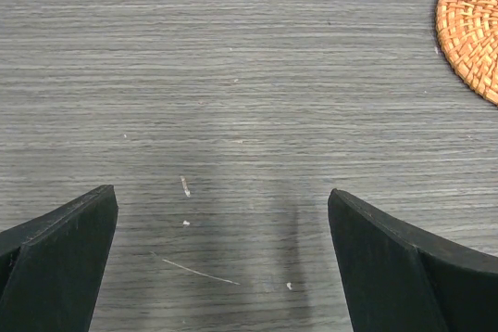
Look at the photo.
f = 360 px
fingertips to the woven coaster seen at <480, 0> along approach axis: 0.122 m
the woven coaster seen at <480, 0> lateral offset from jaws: Right 0.150 m
